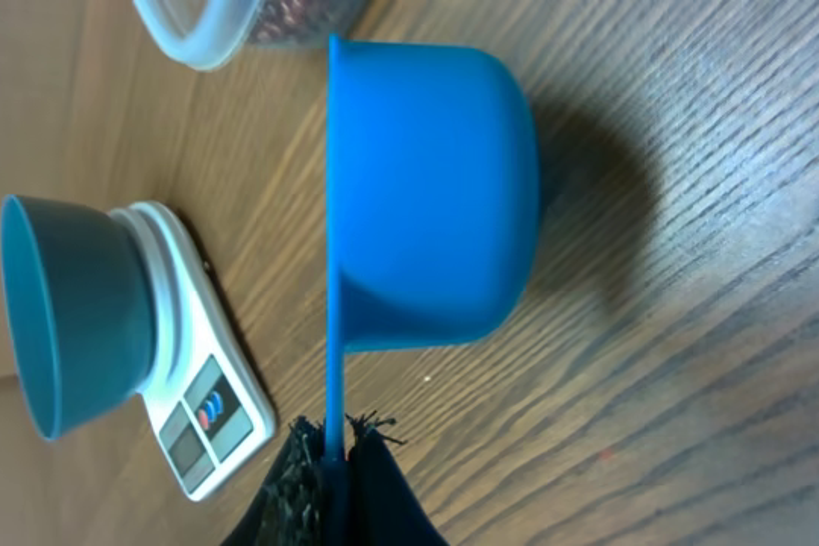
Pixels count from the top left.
How far is the blue bowl at [75, 282] beyond where the jaws currently end, along the gripper axis?
a: 252 mm b: 353 mm c: 179 mm
-> c
Should the end effector go left or right so it's aligned with the blue bowl at [75, 282]?
a: right b: left
-> b
